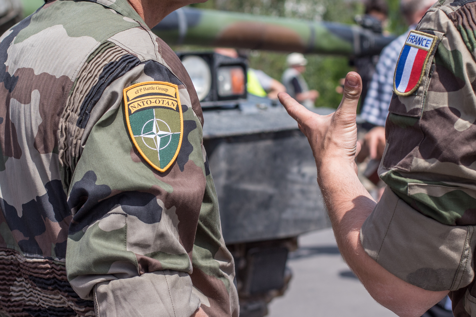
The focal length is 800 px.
depth of the france flag patch near [413, 62]
a. 45.1 cm
b. 87.7 cm
c. 23.2 cm
d. 12.0 cm

b

For this image, is the nato shield patch near [155, 121] less than 40 cm away from the camera?
a. No
b. Yes

a

Say the depth of point [112, 150].
a. 50.1 cm
b. 84.6 cm
c. 142.6 cm
d. 29.7 cm

b

Let me know the depth of point [344, 174].
a. 98.8 cm
b. 46.4 cm

a

What distance separates point [369, 239] from the camera?
a. 92.1 cm
b. 52.7 cm

a

